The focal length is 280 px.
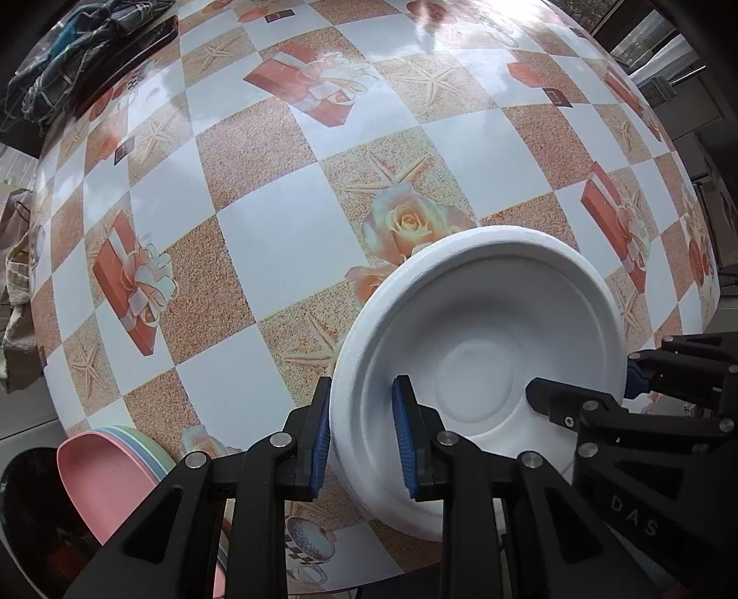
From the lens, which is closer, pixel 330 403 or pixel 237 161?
pixel 330 403

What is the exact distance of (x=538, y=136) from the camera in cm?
13.5

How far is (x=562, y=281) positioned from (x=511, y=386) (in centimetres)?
5.9

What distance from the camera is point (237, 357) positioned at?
0.141 m

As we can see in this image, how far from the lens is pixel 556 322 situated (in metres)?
0.114

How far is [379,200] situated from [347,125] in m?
0.052

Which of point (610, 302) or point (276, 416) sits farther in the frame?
point (276, 416)

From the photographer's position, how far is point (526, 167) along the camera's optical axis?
5.37 inches

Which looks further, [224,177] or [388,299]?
[224,177]

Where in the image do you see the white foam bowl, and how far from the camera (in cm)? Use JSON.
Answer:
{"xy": [479, 364], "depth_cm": 13.1}

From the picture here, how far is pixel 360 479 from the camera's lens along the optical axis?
9.3 centimetres

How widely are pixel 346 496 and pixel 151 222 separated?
0.208 m

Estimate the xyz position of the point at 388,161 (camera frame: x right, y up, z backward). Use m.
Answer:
(0.012, 0.081, -0.137)

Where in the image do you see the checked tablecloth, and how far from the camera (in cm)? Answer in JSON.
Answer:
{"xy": [272, 239], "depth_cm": 13.9}

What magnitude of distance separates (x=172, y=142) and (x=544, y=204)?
246 mm

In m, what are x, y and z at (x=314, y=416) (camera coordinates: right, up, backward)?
(-0.018, -0.035, -0.094)

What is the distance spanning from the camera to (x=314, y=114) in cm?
13.7

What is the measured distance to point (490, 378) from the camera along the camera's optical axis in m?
0.131

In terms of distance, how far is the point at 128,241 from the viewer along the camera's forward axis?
139mm
